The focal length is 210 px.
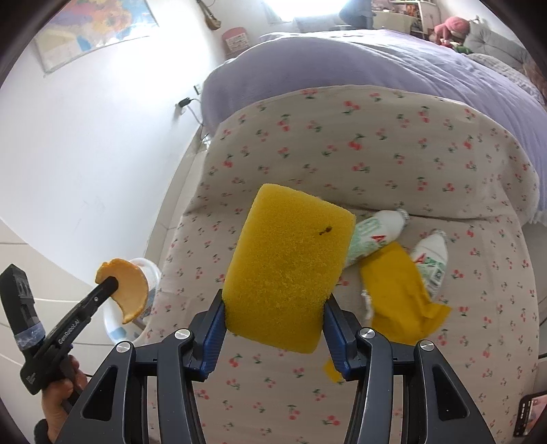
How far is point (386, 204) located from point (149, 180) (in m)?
0.917

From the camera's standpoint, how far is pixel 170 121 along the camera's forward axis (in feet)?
3.067

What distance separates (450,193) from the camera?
184 mm

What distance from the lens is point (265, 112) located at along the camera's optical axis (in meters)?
0.198

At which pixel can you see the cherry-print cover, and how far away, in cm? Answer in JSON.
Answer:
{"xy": [375, 143], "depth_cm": 17.7}

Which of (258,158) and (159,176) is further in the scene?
(159,176)

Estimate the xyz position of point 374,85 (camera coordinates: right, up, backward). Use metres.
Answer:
(0.102, 0.159, -0.155)

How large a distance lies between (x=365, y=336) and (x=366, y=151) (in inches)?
7.13

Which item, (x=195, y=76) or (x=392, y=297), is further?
(x=195, y=76)

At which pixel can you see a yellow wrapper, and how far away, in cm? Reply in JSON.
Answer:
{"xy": [399, 293], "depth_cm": 16.5}

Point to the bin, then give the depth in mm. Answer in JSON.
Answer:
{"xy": [150, 269], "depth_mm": 368}

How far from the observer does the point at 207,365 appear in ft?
0.215

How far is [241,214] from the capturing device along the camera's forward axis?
1.051 ft

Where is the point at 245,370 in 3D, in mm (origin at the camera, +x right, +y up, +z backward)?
(-33, -146, -202)

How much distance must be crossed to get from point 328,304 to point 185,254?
27.1 centimetres

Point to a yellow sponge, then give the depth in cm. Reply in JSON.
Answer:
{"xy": [287, 266], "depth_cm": 10.0}

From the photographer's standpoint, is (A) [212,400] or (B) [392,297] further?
(A) [212,400]

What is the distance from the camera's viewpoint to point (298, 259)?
0.100 m

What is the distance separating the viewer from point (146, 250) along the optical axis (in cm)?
72.8

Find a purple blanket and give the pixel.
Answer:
[375, 68]

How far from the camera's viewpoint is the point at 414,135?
16.0 cm

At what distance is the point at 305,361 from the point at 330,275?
0.465ft
